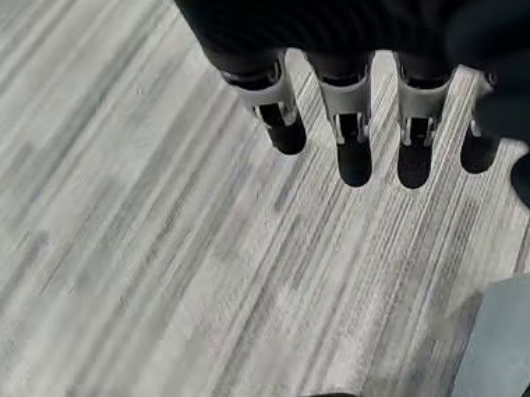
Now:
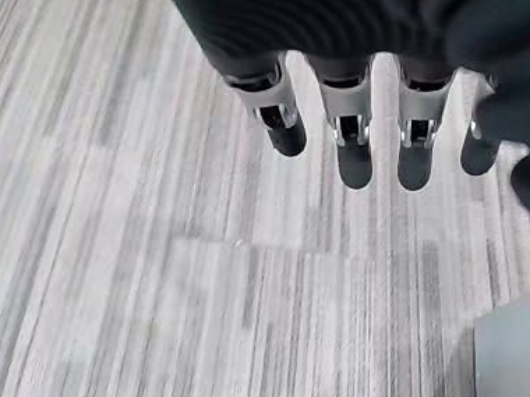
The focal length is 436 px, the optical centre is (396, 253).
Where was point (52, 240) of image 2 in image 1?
[133, 64]
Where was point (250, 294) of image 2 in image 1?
[290, 177]
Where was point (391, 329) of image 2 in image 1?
[409, 259]
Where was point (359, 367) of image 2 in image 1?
[366, 281]
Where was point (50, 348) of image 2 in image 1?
[100, 158]
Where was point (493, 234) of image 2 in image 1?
out of view
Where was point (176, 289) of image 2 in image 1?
[226, 147]
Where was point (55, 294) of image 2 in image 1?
[119, 113]
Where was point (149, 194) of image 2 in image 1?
hidden
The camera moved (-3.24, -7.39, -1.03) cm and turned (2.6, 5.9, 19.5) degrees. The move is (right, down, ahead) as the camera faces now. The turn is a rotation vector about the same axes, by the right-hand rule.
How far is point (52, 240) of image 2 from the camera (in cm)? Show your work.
Same point in image 1: (133, 64)
Lens distortion: small
Without the rotation = (133, 64) rotated by (-2.6, -5.9, -19.5) degrees = (23, 185)
Parallax in y = 185 - 240 = -55 px
Pixels from centre = 185 - 253 = -68 px
Depth = (focal length * move down - pixels from centre * move ahead) / parallax = (436 * (-7.39) - (-68) * (-1.03)) / (-55) = (-3222.04 - 70.04) / (-55) = -3292.08 / (-55) = 59.9 cm
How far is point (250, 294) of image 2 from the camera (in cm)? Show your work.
Same point in image 1: (290, 177)
Lens distortion: small
Without the rotation = (290, 177) rotated by (-2.6, -5.9, -19.5) degrees = (226, 243)
Parallax in y = 243 - 294 = -51 px
Pixels from centre = 243 - 253 = -10 px
Depth = (focal length * move down - pixels from centre * move ahead) / parallax = (436 * (-7.39) - (-10) * (-1.03)) / (-51) = (-3222.04 - 10.3) / (-51) = -3232.34 / (-51) = 63.4 cm
